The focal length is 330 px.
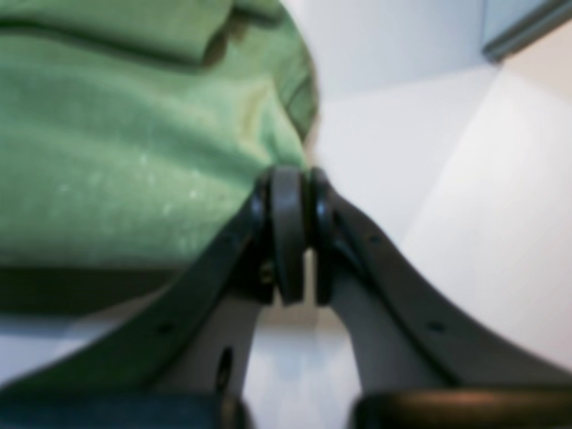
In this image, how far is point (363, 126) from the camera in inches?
9.12

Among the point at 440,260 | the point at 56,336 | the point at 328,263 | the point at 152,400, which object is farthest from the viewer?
the point at 440,260

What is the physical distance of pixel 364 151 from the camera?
23.0cm

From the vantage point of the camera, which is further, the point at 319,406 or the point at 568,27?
the point at 568,27

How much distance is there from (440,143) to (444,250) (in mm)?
82

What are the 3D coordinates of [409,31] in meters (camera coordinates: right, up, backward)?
(0.097, 0.144, -0.250)

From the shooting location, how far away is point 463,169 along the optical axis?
0.249m

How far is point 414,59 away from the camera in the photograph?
24.9 centimetres

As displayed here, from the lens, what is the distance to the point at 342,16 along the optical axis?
237mm

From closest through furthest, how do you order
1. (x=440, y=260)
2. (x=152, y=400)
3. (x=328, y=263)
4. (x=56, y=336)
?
(x=152, y=400) → (x=328, y=263) → (x=56, y=336) → (x=440, y=260)

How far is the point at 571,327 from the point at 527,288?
0.058 m

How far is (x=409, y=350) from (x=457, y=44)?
291 millimetres

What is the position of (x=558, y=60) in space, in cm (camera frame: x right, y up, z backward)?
(25.7, 14.5, -29.0)

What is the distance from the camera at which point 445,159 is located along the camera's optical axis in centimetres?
24.6

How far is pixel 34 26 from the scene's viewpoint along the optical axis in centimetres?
16.7

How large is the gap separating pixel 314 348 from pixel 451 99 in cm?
21.7

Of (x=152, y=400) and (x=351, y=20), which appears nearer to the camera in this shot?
(x=152, y=400)

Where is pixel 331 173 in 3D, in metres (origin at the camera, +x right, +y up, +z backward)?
(0.032, 0.028, -0.222)

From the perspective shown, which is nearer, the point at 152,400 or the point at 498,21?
the point at 152,400

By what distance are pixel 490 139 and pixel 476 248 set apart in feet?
0.300

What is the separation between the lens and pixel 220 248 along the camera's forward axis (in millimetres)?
83

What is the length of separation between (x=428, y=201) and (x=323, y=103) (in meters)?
0.105

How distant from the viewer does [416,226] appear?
23.3 centimetres
